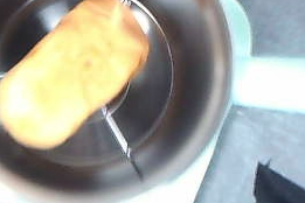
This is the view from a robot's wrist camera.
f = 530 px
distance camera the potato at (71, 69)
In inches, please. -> Somewhere near 10.3 in.
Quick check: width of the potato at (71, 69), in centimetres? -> 4.5 cm, roughly.
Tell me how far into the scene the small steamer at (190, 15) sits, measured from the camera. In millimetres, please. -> I'd say 263 mm.
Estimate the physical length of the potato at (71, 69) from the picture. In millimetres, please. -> I'd guess 88 mm.
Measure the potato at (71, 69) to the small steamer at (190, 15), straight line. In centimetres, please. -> Looks like 6.5 cm.
